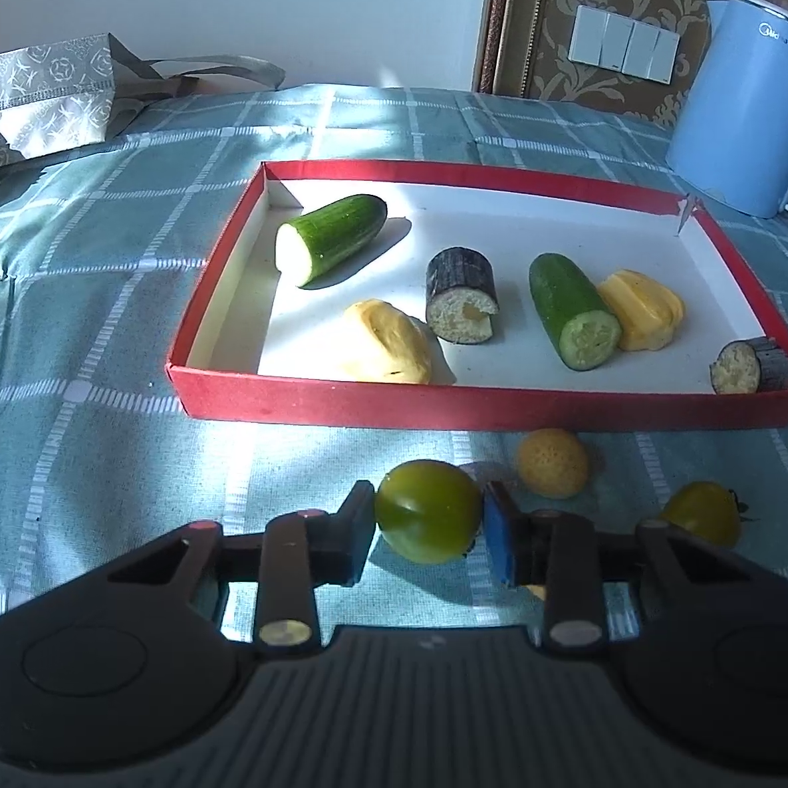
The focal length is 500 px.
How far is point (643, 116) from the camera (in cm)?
65.7
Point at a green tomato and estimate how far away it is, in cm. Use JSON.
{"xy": [427, 511], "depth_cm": 13.6}
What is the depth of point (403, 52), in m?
0.599
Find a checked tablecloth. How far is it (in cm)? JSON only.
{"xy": [82, 348], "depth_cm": 21.0}
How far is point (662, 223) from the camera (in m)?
0.336
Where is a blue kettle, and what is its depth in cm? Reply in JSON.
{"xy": [757, 106], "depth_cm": 36.5}
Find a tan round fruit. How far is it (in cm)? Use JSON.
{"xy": [552, 461], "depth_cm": 17.9}
